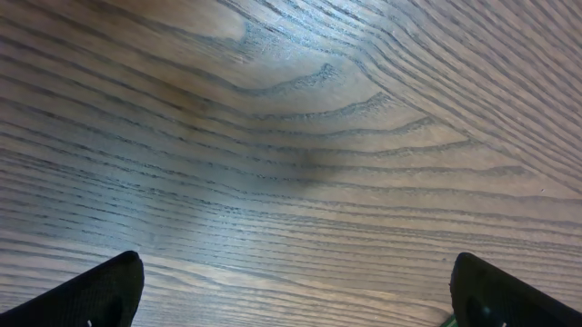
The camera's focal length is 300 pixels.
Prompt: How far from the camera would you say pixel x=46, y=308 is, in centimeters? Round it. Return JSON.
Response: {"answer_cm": 6}

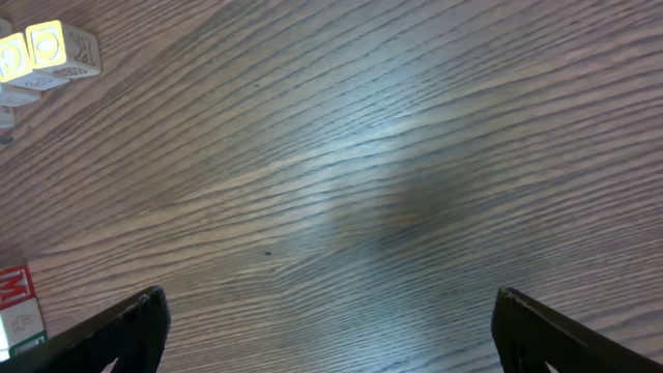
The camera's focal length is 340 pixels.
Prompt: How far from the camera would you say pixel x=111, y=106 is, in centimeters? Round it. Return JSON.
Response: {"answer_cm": 26}

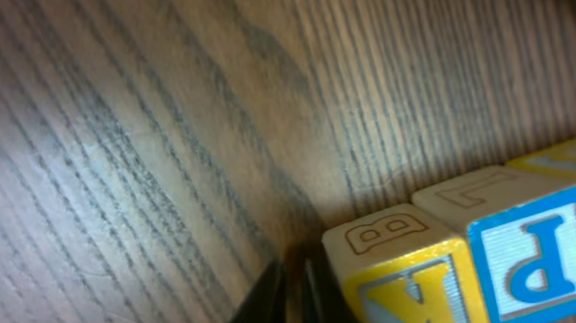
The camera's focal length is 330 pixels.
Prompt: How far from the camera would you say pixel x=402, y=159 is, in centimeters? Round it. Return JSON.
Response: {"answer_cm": 10}

